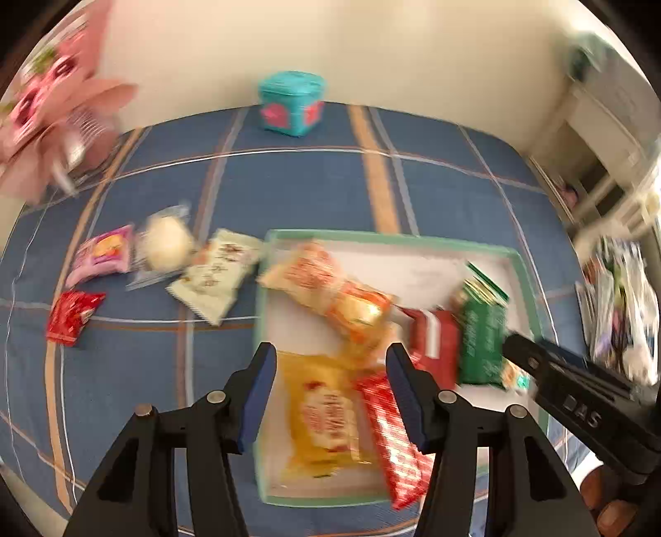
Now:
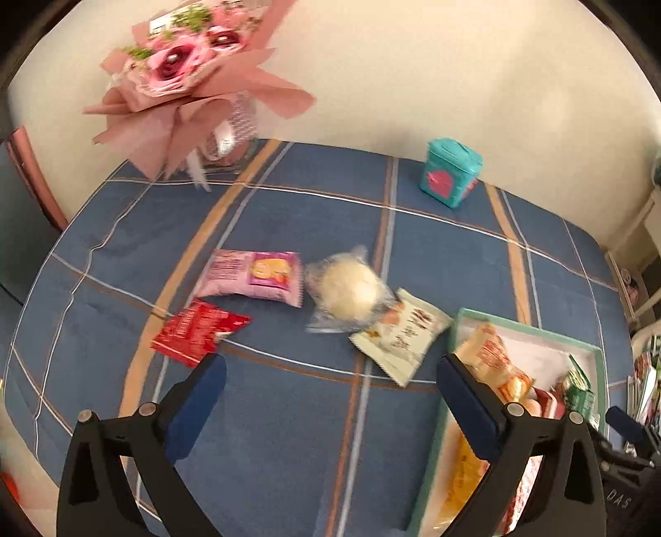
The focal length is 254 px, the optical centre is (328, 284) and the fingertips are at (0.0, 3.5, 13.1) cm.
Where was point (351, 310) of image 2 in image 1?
[155, 260]
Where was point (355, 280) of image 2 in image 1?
[156, 231]
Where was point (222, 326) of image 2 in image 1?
[84, 306]
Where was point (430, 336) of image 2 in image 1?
[242, 268]
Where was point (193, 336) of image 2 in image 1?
[62, 319]
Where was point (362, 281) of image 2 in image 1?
[164, 231]
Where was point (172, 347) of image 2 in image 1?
[55, 333]
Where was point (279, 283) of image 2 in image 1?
[111, 256]
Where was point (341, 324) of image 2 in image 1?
[154, 276]
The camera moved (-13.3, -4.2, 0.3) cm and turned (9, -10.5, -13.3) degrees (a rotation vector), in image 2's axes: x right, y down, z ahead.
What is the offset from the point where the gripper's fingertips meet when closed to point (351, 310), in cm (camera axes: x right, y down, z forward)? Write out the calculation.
Same point in image 1: (155, 260)
Lens distortion: too large to triangulate
Depth by eye ≈ 21.7 cm
Right of the camera = (x - centre x) × depth / focal length = (351 - 328) × 21.7 / 254 = 2.0 cm
Down from the camera = (y - centre y) × depth / focal length = (310 - 284) × 21.7 / 254 = 2.2 cm
Offset = (right, down, depth) - fingertips = (2.0, 2.2, 21.7) - (0.0, 3.5, 13.1) = (2.0, -1.3, 8.6) cm
Would the fingertips close on that exact spot? no
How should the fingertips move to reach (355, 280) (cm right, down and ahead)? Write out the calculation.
Same point in image 1: (156, 231)
Lens distortion: too large to triangulate
Depth by eye ≈ 22.1 cm
Right of the camera = (x - centre x) × depth / focal length = (355 - 328) × 22.1 / 254 = 2.3 cm
Down from the camera = (y - centre y) × depth / focal length = (280 - 284) × 22.1 / 254 = -0.3 cm
Offset = (right, down, depth) - fingertips = (2.3, -0.3, 22.1) - (0.0, 3.5, 13.1) = (2.3, -3.8, 9.0) cm
Would the fingertips close on that exact spot? no
